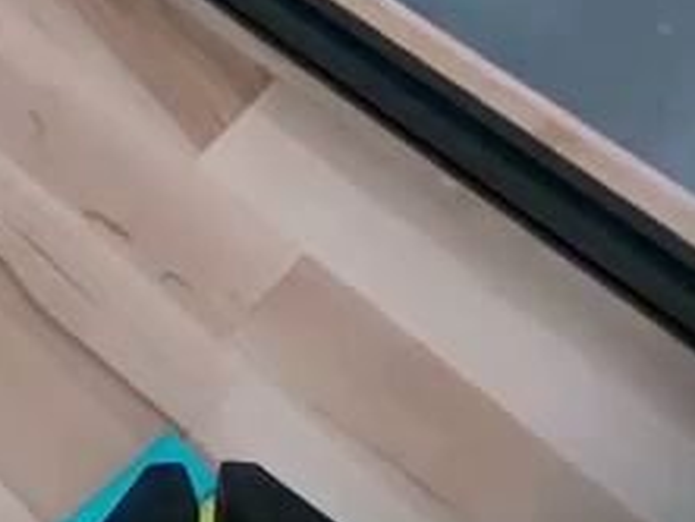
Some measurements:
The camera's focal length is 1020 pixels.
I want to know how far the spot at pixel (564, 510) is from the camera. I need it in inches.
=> 13.1 inches
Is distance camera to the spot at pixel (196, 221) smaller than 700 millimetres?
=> yes
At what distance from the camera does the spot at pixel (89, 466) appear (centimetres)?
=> 33.8 centimetres
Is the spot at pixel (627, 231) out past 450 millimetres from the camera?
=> no
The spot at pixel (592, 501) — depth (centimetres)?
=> 33.4 centimetres
